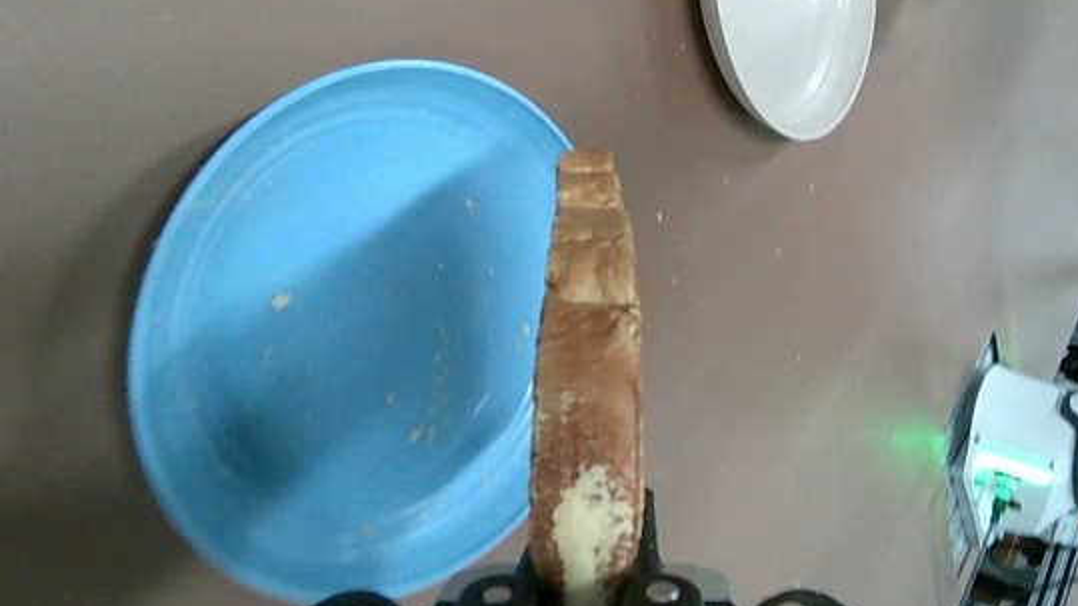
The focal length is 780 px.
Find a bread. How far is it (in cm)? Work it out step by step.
Position in the image: (589, 477)
Endpoints: (535, 431), (641, 431)
Apparent size = 641 - 535 = 106 px
Real size ≈ 1.7 cm
Depth = focal length × real size / apparent size = 780 × 1.7 / 106 = 12.5 cm
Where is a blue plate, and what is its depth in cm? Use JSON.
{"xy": [335, 321], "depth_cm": 28.6}
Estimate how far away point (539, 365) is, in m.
0.13
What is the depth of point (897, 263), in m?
0.71
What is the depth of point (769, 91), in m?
0.50
